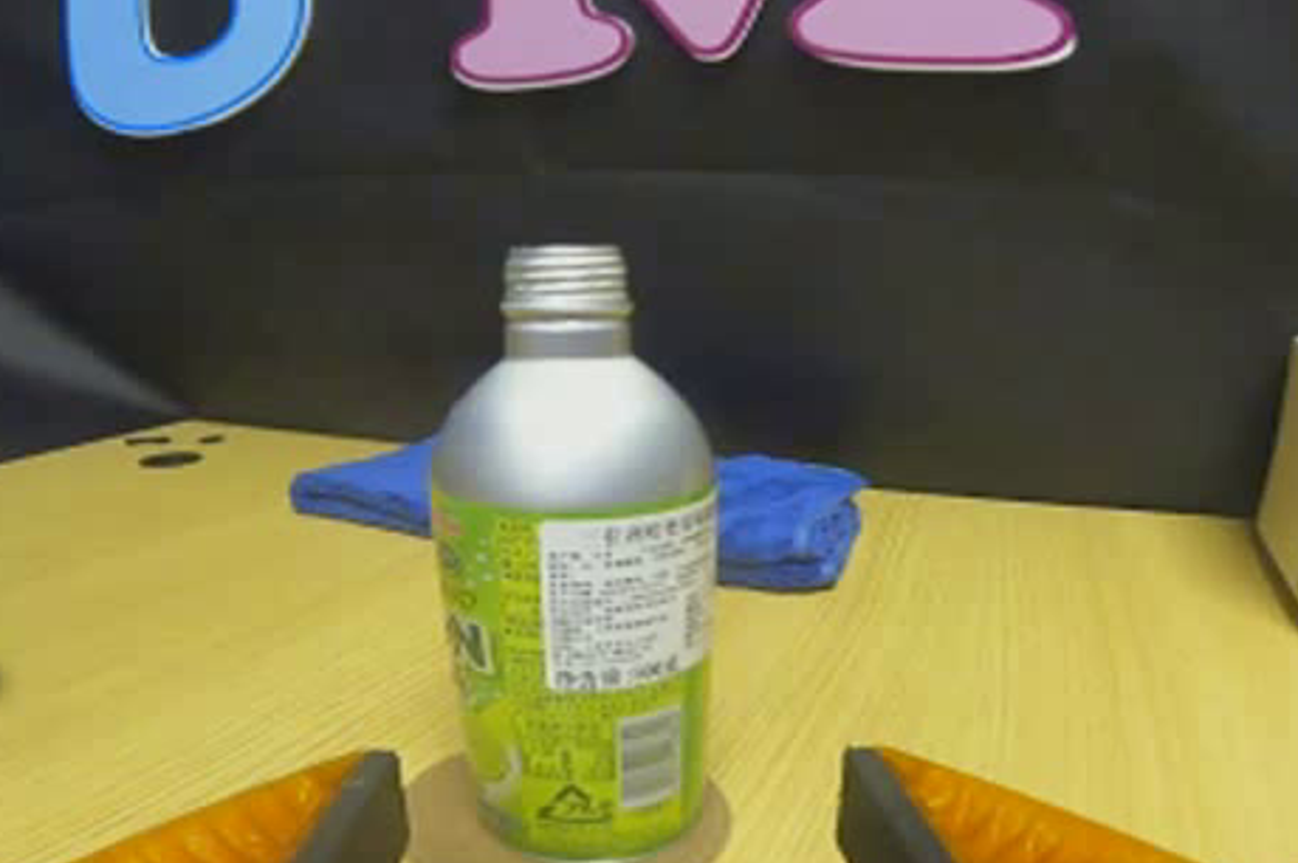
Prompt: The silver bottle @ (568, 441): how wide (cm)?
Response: roughly 6.1 centimetres

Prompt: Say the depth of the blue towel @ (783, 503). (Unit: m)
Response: I'd estimate 0.436 metres.

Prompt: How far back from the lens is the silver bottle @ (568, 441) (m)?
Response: The depth is 0.179 metres.

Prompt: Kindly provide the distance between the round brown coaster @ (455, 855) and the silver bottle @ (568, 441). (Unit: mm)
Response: Around 131 millimetres.

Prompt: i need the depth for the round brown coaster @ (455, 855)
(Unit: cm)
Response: Looks like 20.8 centimetres.

